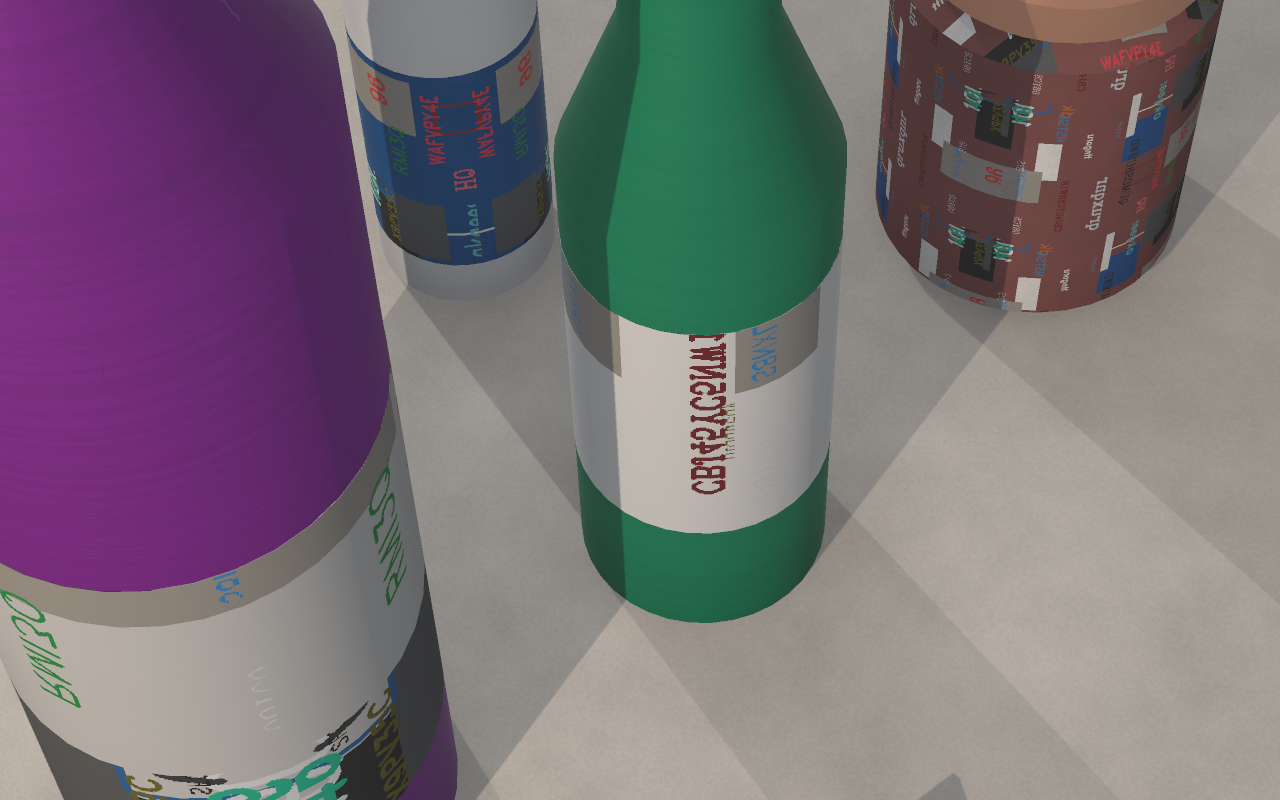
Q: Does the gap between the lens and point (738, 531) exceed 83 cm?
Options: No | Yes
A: No
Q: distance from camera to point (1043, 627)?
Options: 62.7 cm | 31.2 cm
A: 62.7 cm
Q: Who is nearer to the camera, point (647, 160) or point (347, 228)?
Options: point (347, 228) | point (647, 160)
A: point (347, 228)
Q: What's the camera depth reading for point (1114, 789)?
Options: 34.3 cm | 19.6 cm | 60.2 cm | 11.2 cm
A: 60.2 cm
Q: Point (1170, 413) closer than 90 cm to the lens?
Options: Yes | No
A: Yes
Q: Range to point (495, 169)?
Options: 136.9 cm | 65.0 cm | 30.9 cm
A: 65.0 cm
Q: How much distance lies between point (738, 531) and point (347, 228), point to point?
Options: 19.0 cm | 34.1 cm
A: 19.0 cm
